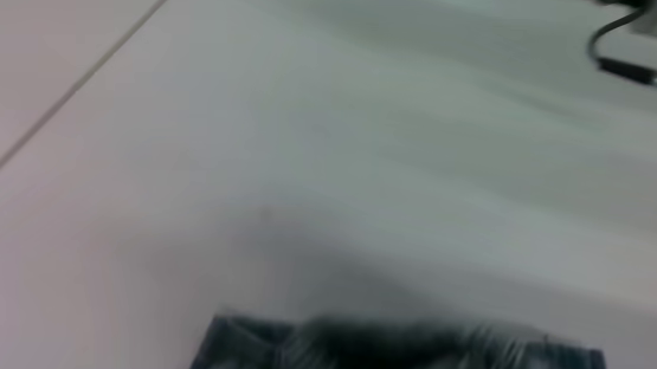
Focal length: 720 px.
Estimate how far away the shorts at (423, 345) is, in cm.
33.6
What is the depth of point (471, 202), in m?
0.400
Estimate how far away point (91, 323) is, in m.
0.338
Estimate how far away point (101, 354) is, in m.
0.328
